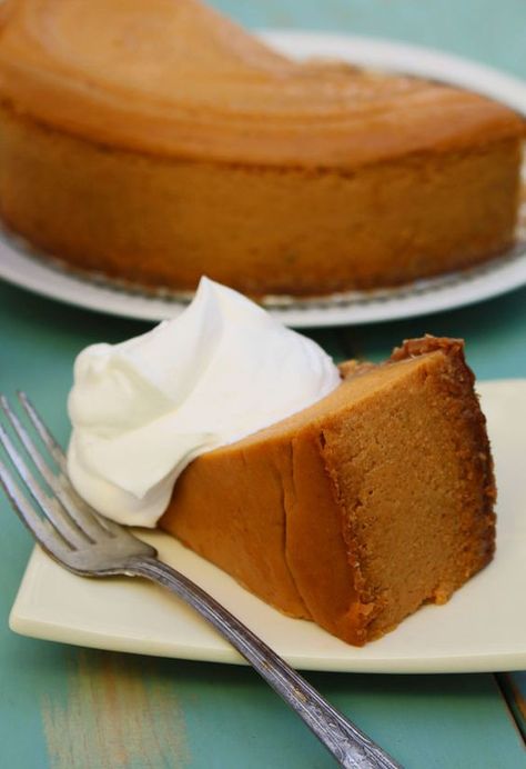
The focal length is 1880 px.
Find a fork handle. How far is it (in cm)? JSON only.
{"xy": [273, 672], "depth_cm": 40.5}
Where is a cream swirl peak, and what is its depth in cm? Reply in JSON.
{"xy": [183, 398], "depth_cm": 45.8}
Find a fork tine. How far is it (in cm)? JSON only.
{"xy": [62, 480], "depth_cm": 48.3}
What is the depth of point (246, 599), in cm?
43.9
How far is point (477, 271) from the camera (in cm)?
62.0
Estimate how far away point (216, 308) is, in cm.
47.1
